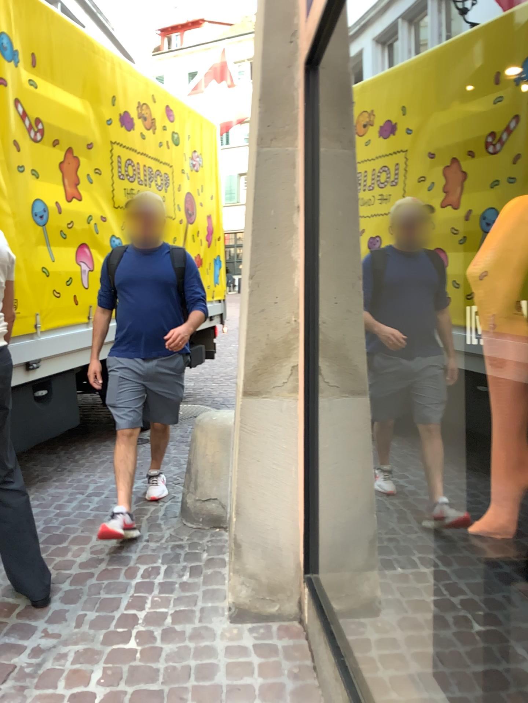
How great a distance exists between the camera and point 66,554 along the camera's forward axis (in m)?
2.60

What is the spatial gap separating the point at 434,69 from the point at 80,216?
2.31 metres

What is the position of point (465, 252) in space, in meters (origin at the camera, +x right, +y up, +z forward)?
(0.71, 0.35, 2.07)

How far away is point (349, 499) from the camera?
2152 mm

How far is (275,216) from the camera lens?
210 cm

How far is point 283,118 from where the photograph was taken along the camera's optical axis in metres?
2.08

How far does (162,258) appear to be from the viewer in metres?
2.88

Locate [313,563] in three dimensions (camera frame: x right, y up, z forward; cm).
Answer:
(17, -76, 206)

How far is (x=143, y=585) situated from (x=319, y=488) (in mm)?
848

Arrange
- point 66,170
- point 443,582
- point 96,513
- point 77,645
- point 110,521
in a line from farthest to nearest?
point 66,170 → point 96,513 → point 110,521 → point 443,582 → point 77,645

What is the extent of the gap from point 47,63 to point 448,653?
3.45 meters

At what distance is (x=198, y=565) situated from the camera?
2471mm

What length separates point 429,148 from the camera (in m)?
2.06

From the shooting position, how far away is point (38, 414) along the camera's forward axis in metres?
3.32

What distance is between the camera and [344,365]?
2.12 m

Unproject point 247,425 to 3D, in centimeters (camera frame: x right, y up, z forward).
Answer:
(-6, -28, 213)

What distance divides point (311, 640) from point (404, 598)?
1.14 feet

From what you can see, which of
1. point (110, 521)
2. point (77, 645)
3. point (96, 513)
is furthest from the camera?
point (96, 513)

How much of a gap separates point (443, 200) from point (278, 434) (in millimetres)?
1028

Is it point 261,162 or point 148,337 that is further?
point 148,337

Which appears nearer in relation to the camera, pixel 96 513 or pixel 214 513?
pixel 214 513

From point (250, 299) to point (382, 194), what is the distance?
23.8 inches

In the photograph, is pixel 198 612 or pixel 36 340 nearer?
pixel 198 612
